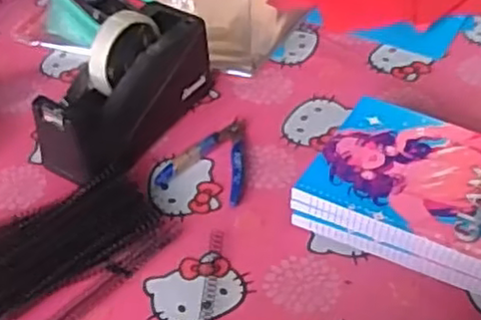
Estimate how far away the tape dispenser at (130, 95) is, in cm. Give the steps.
Endpoints: (199, 17), (47, 169)
Real size: about 21.7 cm
Size in pixels = sqrt((199 - 47)^2 + (169 - 17)^2) = 215 px
Focal length: about 680 px
Depth = focal length * real size / size in pixels = 680 * 21.7 / 215 = 68.6 cm
